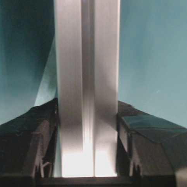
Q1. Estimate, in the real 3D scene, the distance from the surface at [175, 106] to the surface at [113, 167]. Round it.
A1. 7 centimetres.

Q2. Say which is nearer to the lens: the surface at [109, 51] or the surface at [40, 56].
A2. The surface at [109, 51].

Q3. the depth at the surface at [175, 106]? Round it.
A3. 18 centimetres.

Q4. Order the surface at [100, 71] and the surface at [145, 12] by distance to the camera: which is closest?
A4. The surface at [100, 71].

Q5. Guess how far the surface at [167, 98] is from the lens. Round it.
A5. 18 centimetres.

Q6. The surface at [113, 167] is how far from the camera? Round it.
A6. 13 centimetres.

